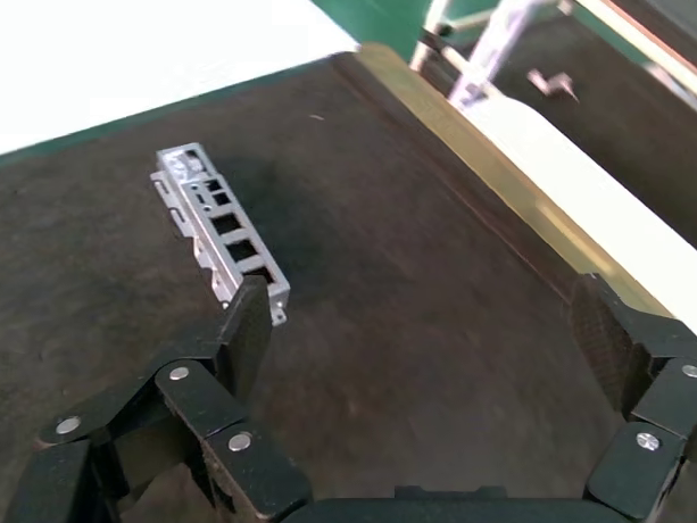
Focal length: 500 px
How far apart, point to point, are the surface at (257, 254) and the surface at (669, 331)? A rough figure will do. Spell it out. Nine inches
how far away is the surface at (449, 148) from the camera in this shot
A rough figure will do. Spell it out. Sixteen inches
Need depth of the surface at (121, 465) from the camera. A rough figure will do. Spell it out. Four inches
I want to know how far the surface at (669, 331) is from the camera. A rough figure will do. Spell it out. Five inches
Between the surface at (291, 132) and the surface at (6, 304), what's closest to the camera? The surface at (6, 304)
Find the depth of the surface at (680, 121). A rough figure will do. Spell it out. Fifty inches
